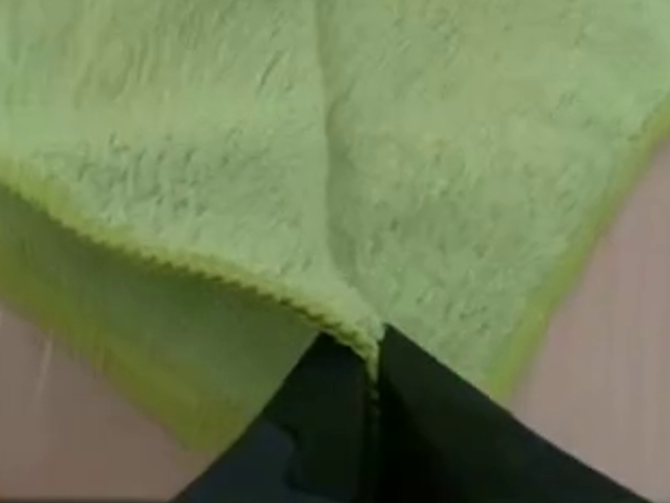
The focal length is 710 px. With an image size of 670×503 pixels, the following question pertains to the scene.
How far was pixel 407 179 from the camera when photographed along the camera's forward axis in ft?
0.469

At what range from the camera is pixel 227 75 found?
0.133 m

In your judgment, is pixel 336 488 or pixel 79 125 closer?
pixel 336 488

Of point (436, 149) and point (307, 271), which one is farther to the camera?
point (436, 149)

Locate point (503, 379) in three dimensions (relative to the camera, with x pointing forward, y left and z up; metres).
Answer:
(0.141, -0.033, -0.025)

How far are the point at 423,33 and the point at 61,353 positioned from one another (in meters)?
0.099

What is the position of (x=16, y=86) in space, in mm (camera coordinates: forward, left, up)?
(122, 57, 30)

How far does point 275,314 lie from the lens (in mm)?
123

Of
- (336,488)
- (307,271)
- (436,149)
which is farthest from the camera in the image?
(436,149)

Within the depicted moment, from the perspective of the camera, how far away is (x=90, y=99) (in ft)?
0.407

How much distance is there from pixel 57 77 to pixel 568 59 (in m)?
0.110

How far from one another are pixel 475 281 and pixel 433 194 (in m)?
0.019

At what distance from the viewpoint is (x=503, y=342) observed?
5.60 inches

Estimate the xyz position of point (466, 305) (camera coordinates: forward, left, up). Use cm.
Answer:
(14.1, -2.5, -1.1)

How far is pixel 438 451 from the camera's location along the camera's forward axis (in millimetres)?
70

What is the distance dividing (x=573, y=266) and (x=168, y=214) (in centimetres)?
8.6

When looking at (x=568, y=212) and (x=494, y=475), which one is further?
(x=568, y=212)

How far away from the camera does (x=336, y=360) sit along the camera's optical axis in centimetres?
9.5

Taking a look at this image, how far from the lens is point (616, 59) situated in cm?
16.6

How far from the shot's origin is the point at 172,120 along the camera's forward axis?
126mm

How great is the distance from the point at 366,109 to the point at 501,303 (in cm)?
4.8

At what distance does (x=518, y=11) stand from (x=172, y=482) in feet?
0.406

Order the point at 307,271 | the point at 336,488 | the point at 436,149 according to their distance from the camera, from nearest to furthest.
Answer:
the point at 336,488 < the point at 307,271 < the point at 436,149
